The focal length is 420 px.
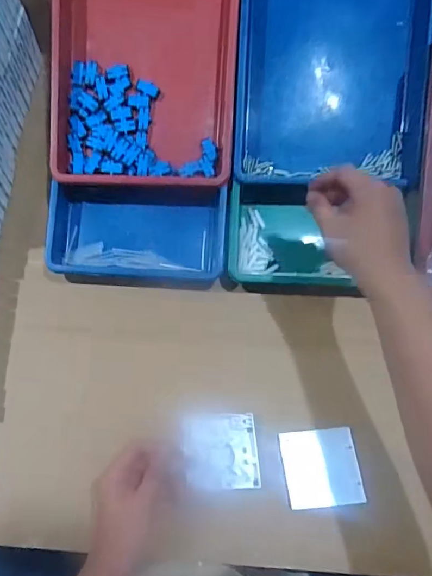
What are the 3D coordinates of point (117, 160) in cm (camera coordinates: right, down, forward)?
(-13.7, -17.0, 58.6)

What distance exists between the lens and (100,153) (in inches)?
23.14

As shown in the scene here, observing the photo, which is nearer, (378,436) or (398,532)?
(398,532)

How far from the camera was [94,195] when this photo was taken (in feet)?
1.93

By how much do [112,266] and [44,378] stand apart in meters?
0.18

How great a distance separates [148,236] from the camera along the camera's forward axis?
60.5cm

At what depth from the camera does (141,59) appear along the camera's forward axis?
1.983 ft

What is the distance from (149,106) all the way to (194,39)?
10.7cm

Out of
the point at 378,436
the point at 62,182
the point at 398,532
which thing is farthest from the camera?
the point at 62,182

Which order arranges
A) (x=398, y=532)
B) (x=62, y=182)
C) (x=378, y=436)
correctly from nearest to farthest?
1. (x=398, y=532)
2. (x=378, y=436)
3. (x=62, y=182)

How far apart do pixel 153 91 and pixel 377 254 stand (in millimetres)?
377

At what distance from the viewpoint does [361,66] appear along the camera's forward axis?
0.62 meters

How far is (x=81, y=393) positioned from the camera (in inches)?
22.44

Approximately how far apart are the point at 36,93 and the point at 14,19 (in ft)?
0.34

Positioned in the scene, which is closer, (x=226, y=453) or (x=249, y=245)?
(x=226, y=453)

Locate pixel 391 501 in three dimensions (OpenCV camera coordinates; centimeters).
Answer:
(20.0, 24.8, 48.7)

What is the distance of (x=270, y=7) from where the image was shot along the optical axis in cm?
60.2

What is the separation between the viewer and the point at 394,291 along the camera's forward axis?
409 mm

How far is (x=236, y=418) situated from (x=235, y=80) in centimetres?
42.6

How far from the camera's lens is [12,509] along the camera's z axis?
1.519 feet

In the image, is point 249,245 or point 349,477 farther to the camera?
point 249,245

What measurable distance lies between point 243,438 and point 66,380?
0.851 feet

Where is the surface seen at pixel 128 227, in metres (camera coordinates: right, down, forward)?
(-0.127, -0.083, 0.605)
